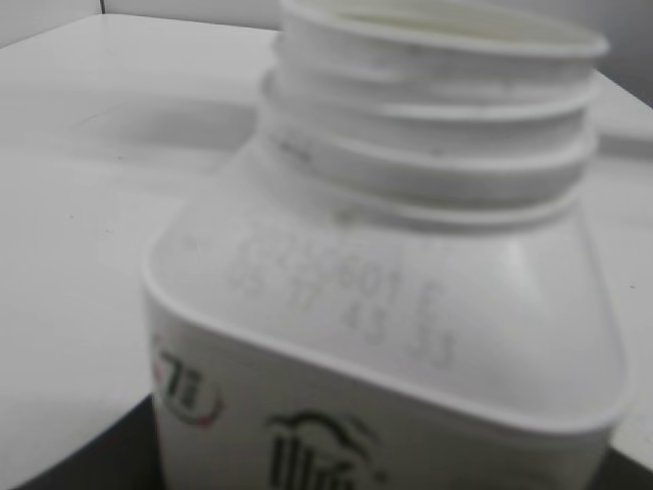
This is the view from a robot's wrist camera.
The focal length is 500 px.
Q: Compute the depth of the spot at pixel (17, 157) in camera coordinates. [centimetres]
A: ~30.2 centimetres.
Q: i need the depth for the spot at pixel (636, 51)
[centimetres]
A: ~56.7 centimetres.
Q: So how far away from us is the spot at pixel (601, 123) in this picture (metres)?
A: ~0.428 metres.
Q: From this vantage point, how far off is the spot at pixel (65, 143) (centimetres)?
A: ~32.2 centimetres.
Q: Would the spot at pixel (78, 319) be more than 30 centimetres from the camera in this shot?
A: No.
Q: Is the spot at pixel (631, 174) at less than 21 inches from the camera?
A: Yes.
